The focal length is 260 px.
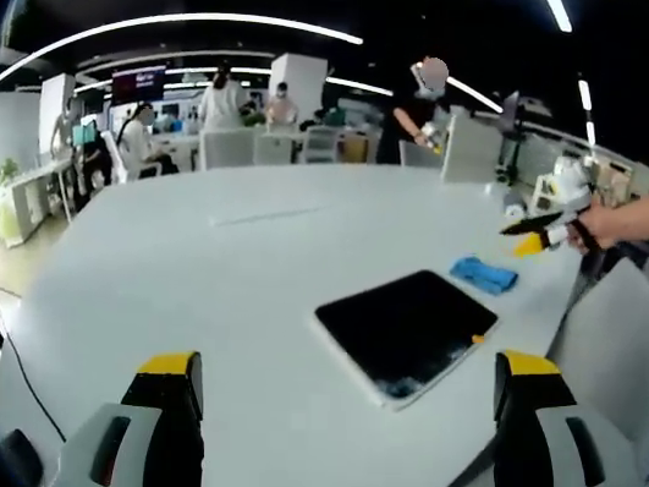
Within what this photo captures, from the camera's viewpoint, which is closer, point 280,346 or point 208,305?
point 280,346

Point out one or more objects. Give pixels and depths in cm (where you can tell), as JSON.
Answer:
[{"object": "mirror", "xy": [405, 329]}, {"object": "white worktop", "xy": [181, 260], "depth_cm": 40.2}, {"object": "cleaning cloth", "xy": [483, 274], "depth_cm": 40.4}]

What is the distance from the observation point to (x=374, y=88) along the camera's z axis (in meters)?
5.122

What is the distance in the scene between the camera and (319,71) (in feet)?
16.779

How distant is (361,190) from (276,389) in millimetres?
753

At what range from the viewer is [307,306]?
1.095ft

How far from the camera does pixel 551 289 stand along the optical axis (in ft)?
1.258

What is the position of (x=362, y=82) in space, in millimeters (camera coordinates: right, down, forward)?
(818, -3712, 5144)

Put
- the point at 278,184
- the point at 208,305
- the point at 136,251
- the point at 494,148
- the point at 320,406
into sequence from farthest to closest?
the point at 494,148 → the point at 278,184 → the point at 136,251 → the point at 208,305 → the point at 320,406

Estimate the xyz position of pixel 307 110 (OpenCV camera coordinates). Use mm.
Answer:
(-421, -2954, 5280)

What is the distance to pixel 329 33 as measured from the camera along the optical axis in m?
3.425

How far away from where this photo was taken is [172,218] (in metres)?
0.556

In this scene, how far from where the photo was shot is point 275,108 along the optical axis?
3.794 metres

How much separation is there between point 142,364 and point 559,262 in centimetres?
90.4

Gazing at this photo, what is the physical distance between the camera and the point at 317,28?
129.12 inches

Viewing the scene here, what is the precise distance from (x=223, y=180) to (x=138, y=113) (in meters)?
1.634

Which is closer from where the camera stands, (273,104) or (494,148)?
(494,148)

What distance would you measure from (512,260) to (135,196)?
1116 millimetres
